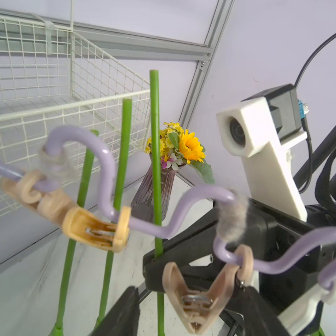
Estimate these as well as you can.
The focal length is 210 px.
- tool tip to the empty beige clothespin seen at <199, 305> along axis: 10 mm
